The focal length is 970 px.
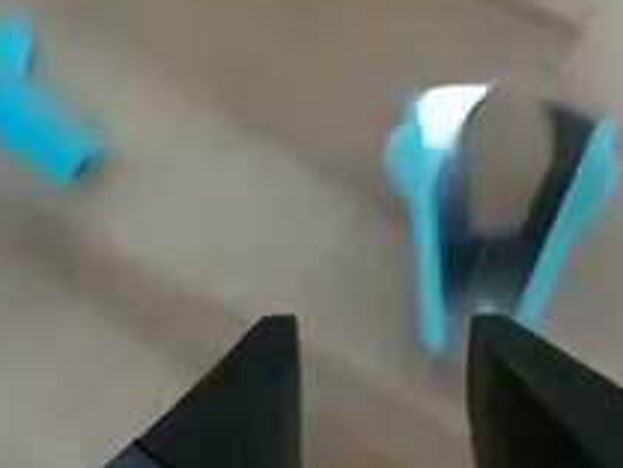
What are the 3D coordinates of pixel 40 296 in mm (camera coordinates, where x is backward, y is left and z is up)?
(-234, 65, -15)

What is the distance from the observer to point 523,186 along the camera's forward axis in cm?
20.8

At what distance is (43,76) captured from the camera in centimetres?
24.2

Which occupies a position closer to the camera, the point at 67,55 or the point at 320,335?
the point at 320,335

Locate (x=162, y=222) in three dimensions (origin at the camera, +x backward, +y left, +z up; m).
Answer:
(-0.229, 0.035, 0.003)

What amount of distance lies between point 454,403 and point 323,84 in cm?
7.7

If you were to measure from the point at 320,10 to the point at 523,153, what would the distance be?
5.8cm

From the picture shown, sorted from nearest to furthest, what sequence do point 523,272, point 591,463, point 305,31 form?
point 591,463 < point 523,272 < point 305,31

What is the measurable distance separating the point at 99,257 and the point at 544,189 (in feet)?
0.34

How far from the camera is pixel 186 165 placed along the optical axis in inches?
9.04

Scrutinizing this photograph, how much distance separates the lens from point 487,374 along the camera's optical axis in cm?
9.7

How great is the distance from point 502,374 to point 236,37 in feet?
0.51

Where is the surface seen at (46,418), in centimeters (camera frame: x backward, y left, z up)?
(-22.9, 6.2, -4.3)

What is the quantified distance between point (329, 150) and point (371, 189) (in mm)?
13

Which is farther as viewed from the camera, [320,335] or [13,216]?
[13,216]

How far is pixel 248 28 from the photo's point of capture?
0.756ft

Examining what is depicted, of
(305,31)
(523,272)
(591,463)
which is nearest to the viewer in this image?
(591,463)

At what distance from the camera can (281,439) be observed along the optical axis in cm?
8.0

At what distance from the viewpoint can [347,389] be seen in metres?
0.21

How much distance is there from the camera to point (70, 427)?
0.747ft

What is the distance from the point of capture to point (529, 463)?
8.5 cm

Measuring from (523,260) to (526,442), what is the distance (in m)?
0.12
